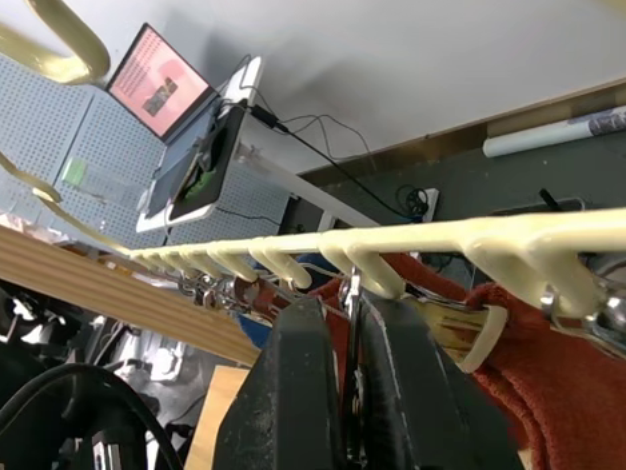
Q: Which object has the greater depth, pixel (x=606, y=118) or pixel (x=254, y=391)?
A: pixel (x=606, y=118)
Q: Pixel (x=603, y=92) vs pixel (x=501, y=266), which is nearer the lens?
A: pixel (x=501, y=266)
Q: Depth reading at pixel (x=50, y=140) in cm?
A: 164.4 centimeters
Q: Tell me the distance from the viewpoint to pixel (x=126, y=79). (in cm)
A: 146.3 centimeters
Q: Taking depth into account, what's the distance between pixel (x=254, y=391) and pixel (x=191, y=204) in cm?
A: 117.9 centimeters
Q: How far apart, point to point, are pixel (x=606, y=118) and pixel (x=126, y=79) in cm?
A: 122.0 centimeters
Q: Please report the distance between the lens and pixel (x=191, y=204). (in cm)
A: 121.2 centimeters
